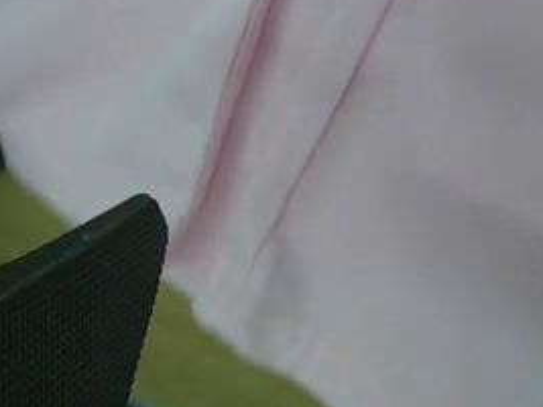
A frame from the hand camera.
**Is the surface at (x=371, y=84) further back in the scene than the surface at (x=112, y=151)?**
No.

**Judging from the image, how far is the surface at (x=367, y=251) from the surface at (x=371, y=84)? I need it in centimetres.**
5.4 cm.

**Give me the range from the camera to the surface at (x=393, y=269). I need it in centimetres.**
25.3 cm.

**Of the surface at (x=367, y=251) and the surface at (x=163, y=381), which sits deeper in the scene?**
The surface at (x=163, y=381).

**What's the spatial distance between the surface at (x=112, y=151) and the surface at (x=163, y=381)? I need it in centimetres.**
8.8 cm.

